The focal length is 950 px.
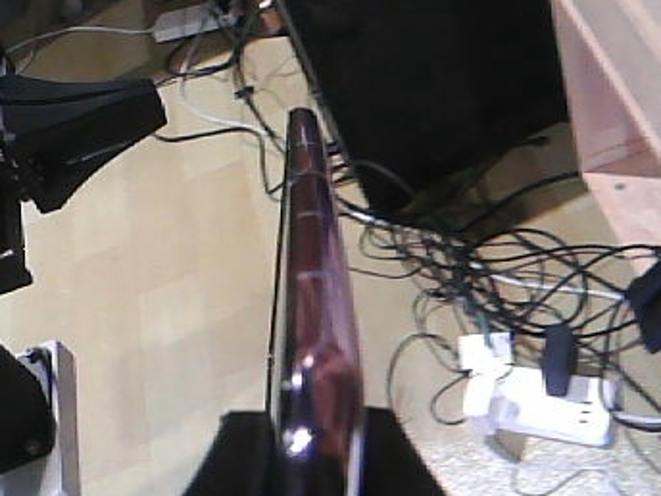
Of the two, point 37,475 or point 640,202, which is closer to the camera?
point 37,475

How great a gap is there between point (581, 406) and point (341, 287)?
4.005 ft

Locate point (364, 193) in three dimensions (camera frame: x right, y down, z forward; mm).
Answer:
(57, -92, 1582)

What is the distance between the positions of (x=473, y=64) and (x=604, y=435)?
1.914 feet

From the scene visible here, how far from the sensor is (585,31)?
1.076 meters

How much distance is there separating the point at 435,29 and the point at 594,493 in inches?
26.83

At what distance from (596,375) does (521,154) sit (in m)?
0.457

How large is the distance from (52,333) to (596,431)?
968 mm

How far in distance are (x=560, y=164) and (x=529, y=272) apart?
0.724 ft

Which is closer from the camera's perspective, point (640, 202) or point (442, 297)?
point (640, 202)

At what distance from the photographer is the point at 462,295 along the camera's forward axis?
4.813 ft

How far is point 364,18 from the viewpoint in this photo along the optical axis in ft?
4.419

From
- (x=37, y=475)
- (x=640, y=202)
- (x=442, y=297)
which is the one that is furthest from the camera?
(x=442, y=297)

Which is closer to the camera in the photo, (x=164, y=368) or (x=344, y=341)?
(x=344, y=341)

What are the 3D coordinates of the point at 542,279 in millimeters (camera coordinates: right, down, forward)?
(319, 47, 1435)

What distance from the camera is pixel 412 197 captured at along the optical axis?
159.8 cm

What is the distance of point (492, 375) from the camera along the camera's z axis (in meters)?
1.349

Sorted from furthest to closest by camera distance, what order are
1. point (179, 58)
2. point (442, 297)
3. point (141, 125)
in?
point (179, 58)
point (442, 297)
point (141, 125)

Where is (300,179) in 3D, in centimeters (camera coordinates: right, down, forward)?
(-0.5, -1.2, 16.2)

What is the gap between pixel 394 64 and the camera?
1.416m

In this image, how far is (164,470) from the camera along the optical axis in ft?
4.747

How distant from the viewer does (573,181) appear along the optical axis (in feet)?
5.039

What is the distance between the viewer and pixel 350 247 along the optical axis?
1616 mm
